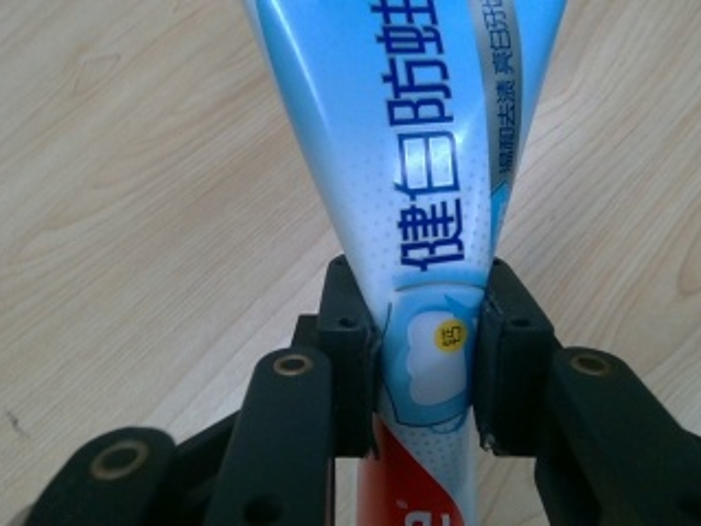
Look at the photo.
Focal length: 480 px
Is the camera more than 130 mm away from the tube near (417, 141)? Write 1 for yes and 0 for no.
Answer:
0
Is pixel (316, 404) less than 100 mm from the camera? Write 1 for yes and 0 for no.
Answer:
1
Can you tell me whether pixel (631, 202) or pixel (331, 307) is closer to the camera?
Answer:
pixel (331, 307)
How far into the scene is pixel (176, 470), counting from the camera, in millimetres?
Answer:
61 mm
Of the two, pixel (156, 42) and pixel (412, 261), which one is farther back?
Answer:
pixel (156, 42)
